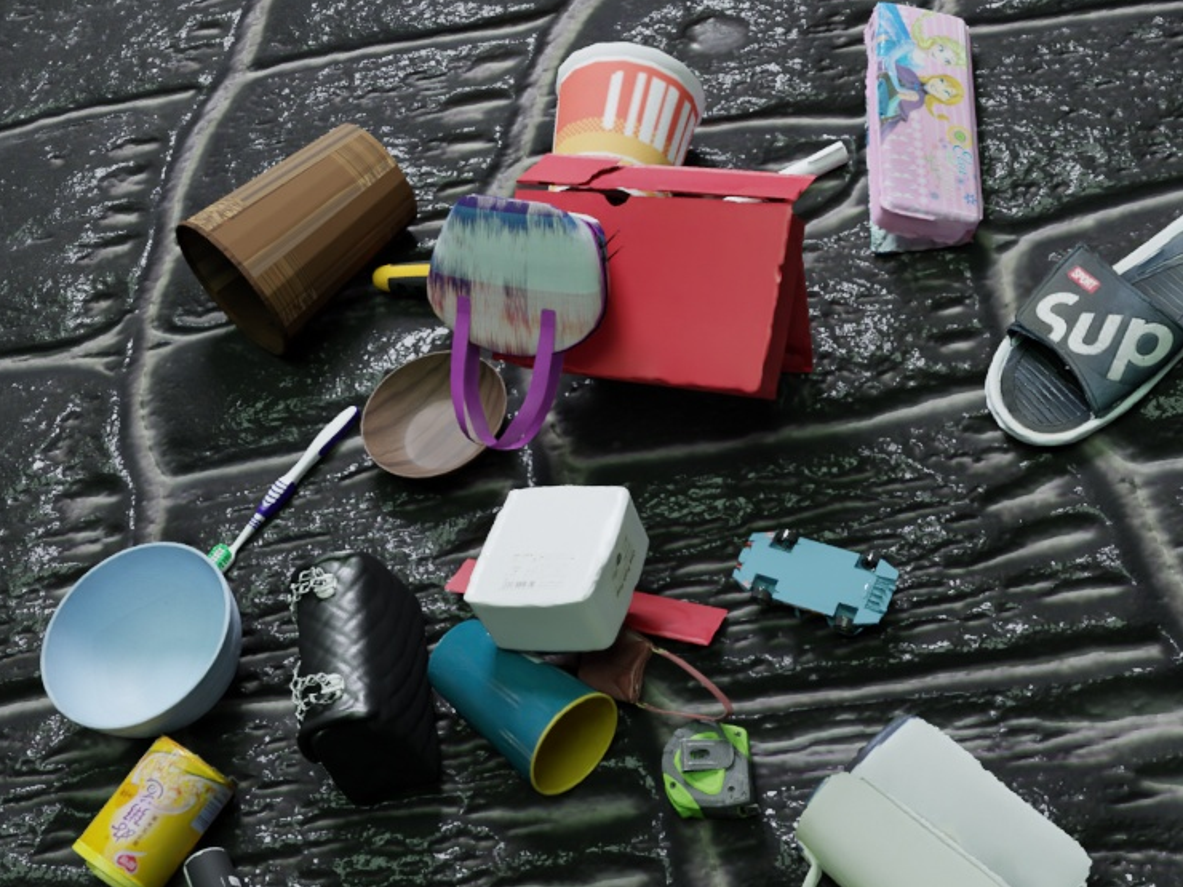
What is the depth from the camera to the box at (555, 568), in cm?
99.0
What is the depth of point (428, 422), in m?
1.135
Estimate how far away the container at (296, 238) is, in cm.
123.5
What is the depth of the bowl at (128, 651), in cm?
108.6
